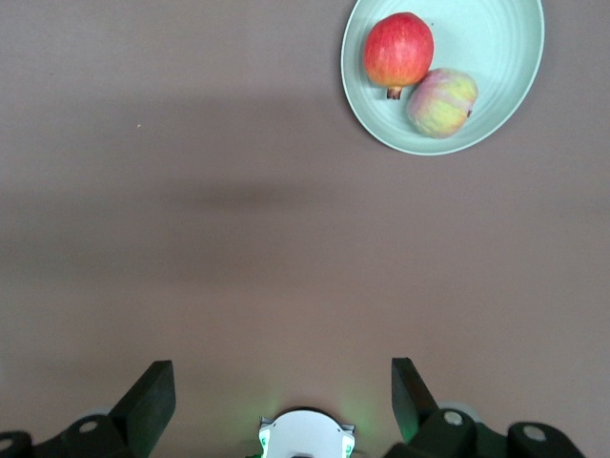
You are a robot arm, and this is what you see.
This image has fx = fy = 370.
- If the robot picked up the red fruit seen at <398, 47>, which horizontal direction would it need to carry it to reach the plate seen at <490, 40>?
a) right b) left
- a)
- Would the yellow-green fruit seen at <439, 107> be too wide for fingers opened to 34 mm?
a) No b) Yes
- b)
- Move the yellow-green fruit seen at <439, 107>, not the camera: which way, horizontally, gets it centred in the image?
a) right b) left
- b)
